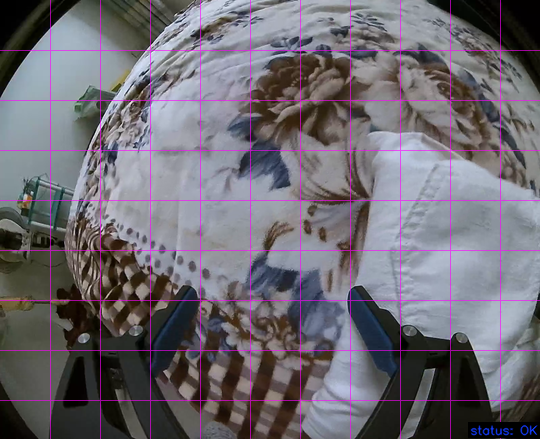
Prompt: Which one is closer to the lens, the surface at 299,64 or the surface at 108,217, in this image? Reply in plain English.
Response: The surface at 299,64.

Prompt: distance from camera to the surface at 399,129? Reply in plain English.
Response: Looks like 0.136 m.

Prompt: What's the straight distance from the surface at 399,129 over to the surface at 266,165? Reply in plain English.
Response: I get 0.123 m.

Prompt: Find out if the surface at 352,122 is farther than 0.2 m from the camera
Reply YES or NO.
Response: NO

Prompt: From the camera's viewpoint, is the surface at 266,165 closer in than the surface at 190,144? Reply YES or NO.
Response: YES

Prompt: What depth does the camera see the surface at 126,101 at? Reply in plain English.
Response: It's about 0.336 m away.

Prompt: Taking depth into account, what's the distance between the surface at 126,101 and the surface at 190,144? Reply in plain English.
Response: approx 0.352 m

